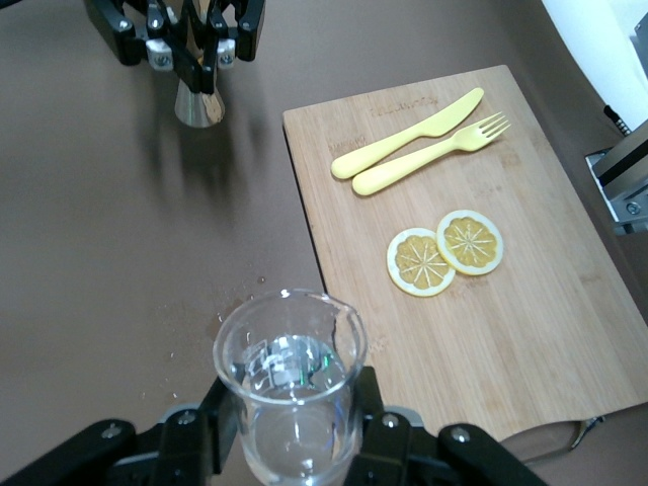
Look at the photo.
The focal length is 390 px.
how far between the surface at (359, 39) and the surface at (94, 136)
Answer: Around 11.8 in
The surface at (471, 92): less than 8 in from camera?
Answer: No
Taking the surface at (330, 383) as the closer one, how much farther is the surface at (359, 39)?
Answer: Around 11.1 in
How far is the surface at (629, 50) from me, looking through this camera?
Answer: Around 16.8 in
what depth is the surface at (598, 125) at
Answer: Around 15.1 in
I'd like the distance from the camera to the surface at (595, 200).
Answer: Around 14.0 in
